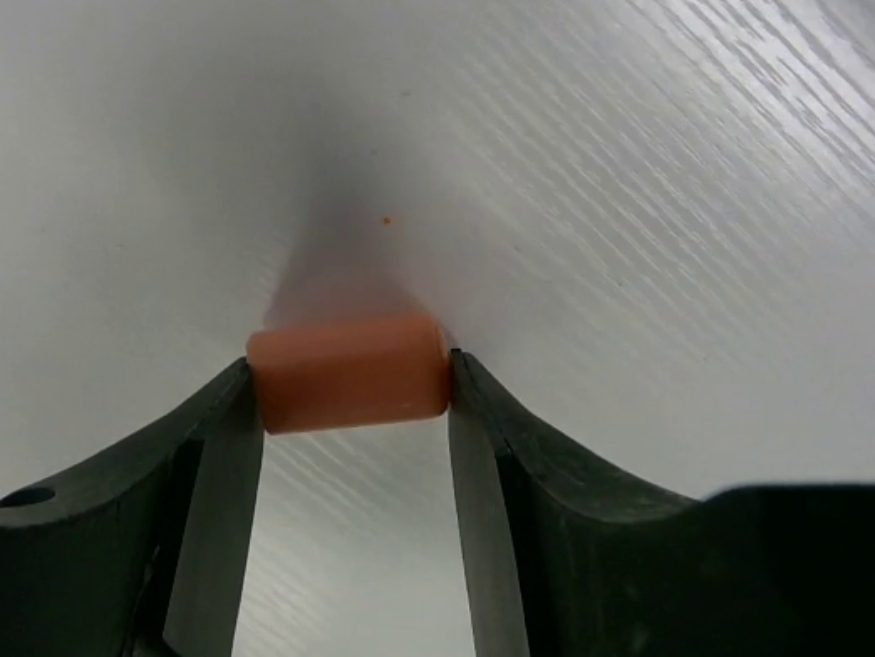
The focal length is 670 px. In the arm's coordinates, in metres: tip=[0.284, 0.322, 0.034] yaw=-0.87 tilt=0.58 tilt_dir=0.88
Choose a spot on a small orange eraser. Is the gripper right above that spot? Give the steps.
Small orange eraser: at (347, 369)
Where the gripper would land: (357, 366)
Gap right in the image: about 0.000 m
Gap up in the image: about 0.003 m
Image right, in the arm's axes = (cos(yaw), sin(yaw)) = (cos(-0.87), sin(-0.87)) = (0.645, -0.764)
Image up, in the arm's axes = (-sin(yaw), cos(yaw)) = (0.764, 0.645)
Move = gap right * image right + gap up * image up = 0.000 * (0.645, -0.764) + 0.003 * (0.764, 0.645) = (0.002, 0.002) m
Goal = tip + move = (0.284, 0.322) + (0.002, 0.002) = (0.286, 0.324) m
Length of the move = sqrt(0.002^2 + 0.002^2) = 0.003 m
Lined up (within 0.02 m)? 0.003 < 0.02, so yes
